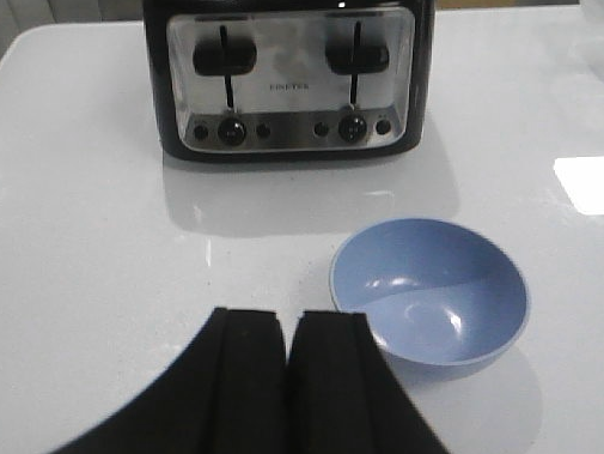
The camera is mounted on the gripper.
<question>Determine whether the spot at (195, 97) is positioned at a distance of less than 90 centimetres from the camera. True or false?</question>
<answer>True.</answer>
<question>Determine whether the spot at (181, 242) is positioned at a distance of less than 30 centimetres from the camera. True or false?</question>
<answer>False.</answer>
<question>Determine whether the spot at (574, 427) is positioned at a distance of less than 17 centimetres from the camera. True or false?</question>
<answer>False.</answer>
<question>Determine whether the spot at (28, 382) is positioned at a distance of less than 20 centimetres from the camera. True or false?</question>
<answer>False.</answer>
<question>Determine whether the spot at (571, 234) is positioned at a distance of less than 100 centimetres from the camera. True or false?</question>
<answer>True.</answer>
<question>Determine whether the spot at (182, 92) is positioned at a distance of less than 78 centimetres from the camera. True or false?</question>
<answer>True.</answer>
